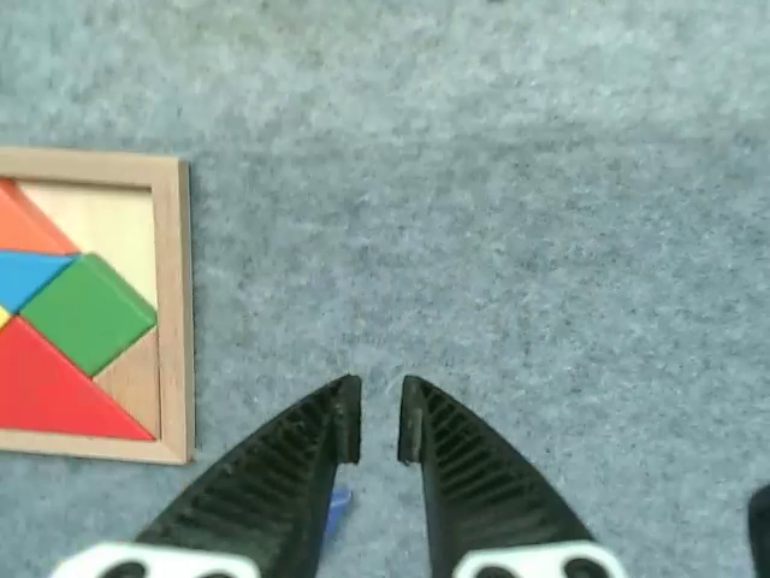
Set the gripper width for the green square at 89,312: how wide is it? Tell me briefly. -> About 3.4 cm, judging by the image.
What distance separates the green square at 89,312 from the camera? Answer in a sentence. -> That's 19.5 cm.
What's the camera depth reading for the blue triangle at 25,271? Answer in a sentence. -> I'd say 19.3 cm.
